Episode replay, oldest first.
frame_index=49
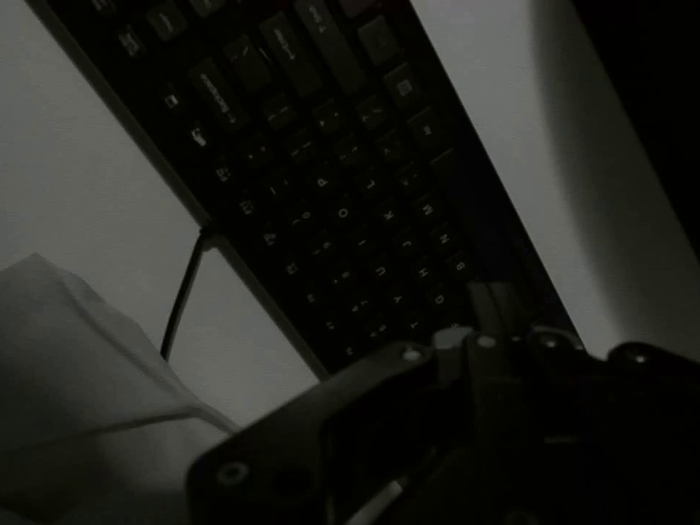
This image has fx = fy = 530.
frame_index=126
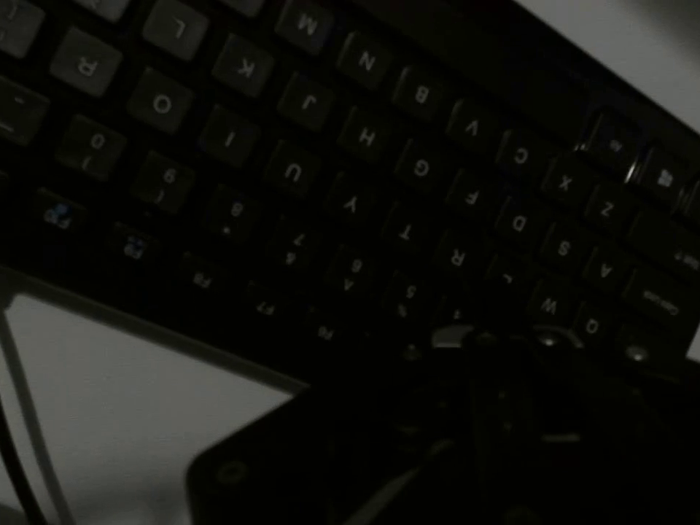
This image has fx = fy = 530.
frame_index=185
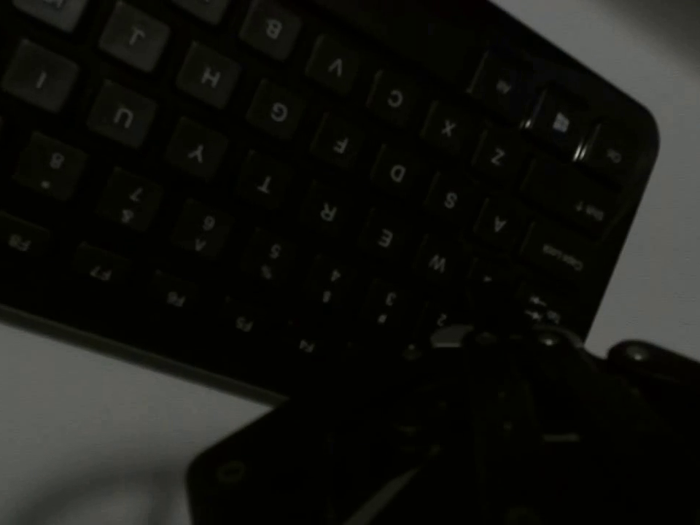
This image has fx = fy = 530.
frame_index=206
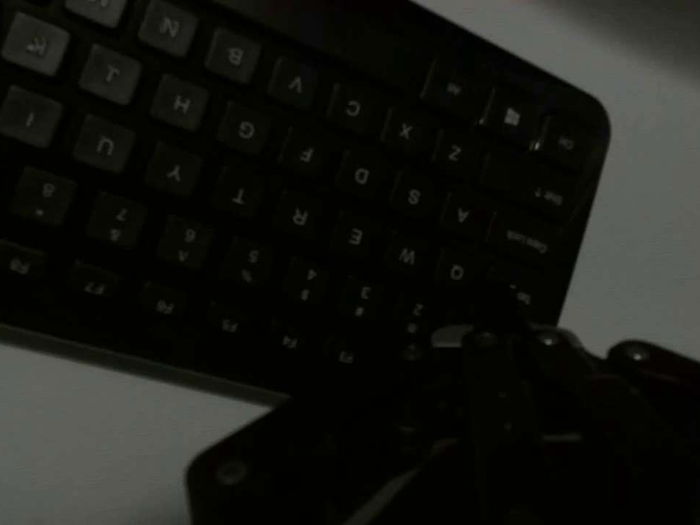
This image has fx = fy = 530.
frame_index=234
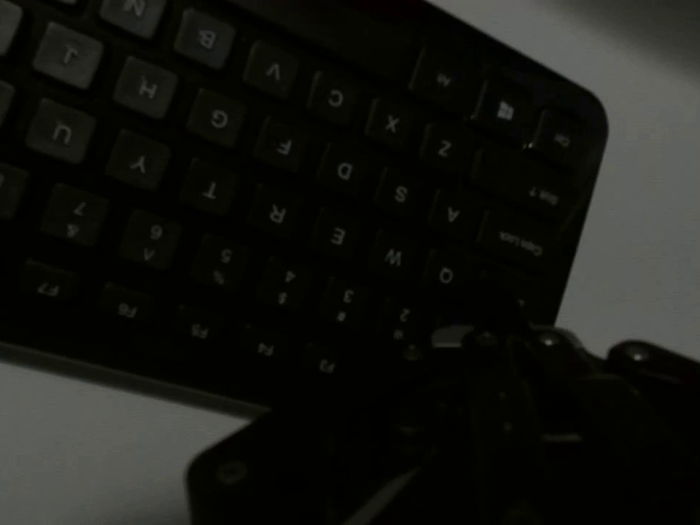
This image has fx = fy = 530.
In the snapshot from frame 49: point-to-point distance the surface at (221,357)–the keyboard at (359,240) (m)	0.11
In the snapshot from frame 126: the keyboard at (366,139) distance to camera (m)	0.16
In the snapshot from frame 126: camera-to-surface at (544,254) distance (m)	0.17
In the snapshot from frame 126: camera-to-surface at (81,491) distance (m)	0.18
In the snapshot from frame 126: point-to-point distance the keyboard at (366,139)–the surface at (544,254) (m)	0.07
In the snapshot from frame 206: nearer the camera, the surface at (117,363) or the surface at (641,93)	surface at (117,363)
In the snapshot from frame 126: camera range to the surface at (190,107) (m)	0.15
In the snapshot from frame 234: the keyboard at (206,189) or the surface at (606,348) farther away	surface at (606,348)
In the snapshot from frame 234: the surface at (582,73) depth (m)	0.20
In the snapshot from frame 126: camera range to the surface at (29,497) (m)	0.16
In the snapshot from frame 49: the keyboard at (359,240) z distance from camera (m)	0.28
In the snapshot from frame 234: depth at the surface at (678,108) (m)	0.21
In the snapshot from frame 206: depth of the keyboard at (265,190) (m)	0.17
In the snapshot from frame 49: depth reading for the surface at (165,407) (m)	0.30
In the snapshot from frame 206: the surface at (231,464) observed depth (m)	0.09
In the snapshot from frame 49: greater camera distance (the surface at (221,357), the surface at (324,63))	surface at (221,357)
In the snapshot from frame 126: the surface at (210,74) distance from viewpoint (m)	0.15
